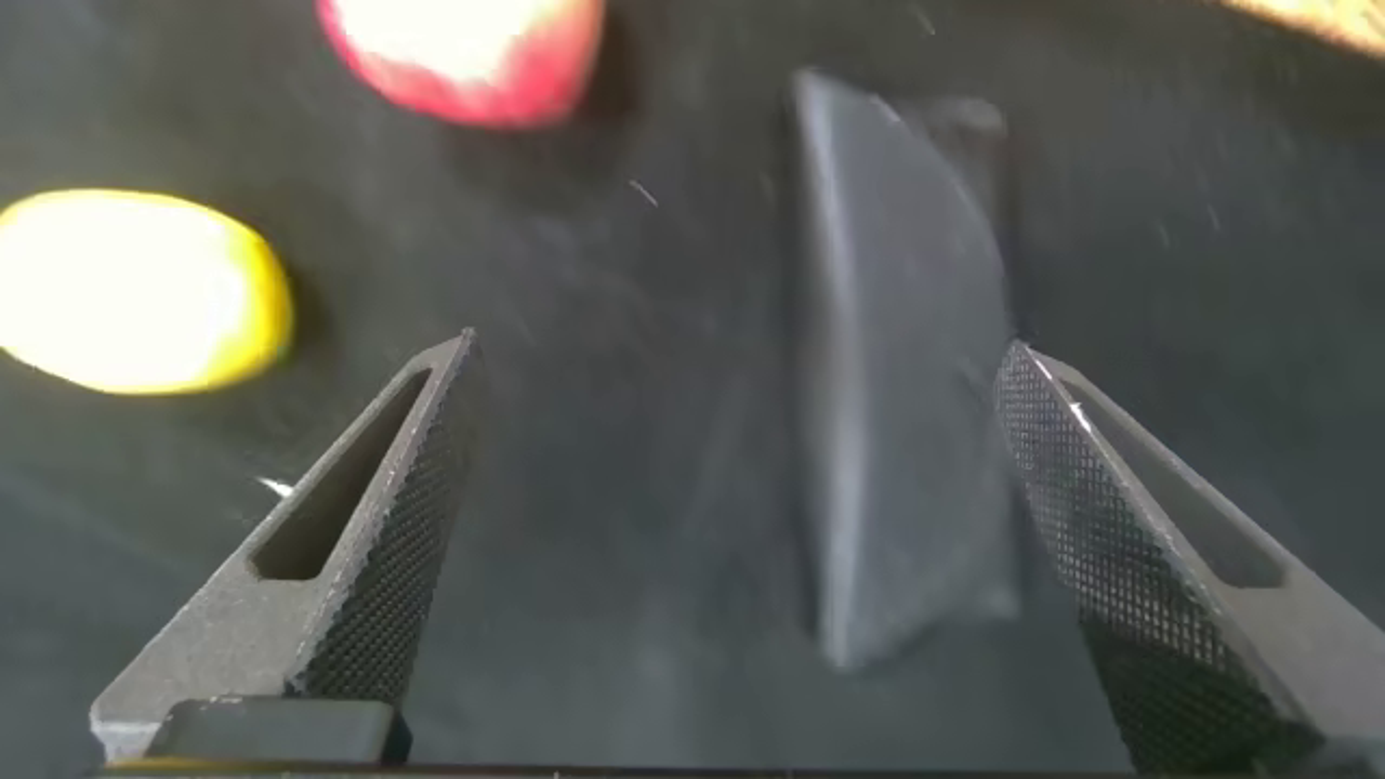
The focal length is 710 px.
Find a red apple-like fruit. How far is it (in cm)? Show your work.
Location: (479, 61)
Edges: (349, 63), (591, 63)
Span in pixels = 591 - 349 = 242 px
Physical span: about 6.7 cm
Depth = focal length * physical span / span in pixels = 710 * 6.7 / 242 = 19.7 cm
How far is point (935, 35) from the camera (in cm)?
22.5
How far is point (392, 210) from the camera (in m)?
0.24
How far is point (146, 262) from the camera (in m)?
0.20
